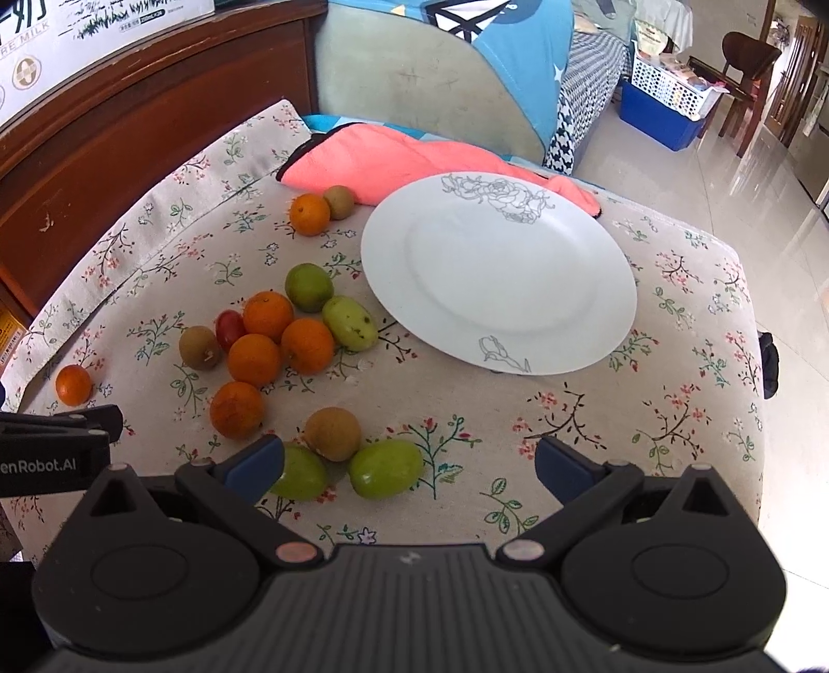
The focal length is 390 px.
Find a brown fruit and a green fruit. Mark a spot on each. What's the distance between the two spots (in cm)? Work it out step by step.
Brown fruit: at (332, 433), depth ~ 18.0 cm
Green fruit: at (387, 468), depth ~ 16.9 cm
Difference across the image ~ 3.0 cm
Depth difference = 18.0 - 16.9 = 1.1 cm
Total distance = sqrt(difference across the image**2 + depth difference**2) = sqrt(3.0**2 + 1.1**2) = 3.2 cm
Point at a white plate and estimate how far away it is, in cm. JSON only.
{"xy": [490, 267], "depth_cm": 26.9}
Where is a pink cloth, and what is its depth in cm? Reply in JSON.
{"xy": [375, 160], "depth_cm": 31.6}
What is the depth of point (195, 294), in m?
0.25
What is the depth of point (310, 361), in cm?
20.7
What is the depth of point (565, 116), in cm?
41.2
